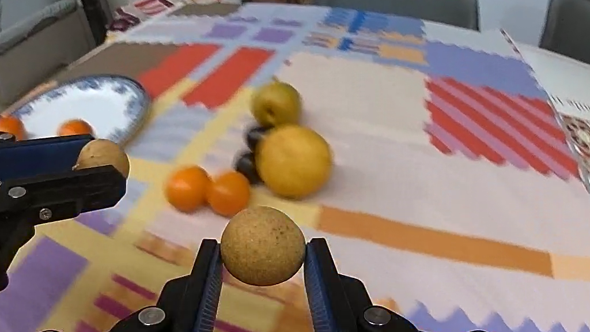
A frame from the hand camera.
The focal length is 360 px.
1. Quick one: in the image, is the speckled tan fruit located at (262,244) right of the plate located at (112,104) or left of it?
Right.
2. Going by the photo, to move the plate located at (112,104) to where the large yellow fruit located at (294,161) is, would you go right or left?
Right.
3. Suppose the speckled tan fruit located at (262,244) doesn't move. Would the plate located at (112,104) have to travel farther from the camera or closer to the camera to reach it?
Closer.
4. Against the plate located at (112,104), is the speckled tan fruit located at (262,244) down or up in the picture?
Down.
5. To be at the plate located at (112,104), must the large yellow fruit located at (294,161) go farther from the camera or closer to it?
Farther.
6. Is a gripper opening of 3.9 inches too small to fit around the large yellow fruit located at (294,161)? True or false?
False.
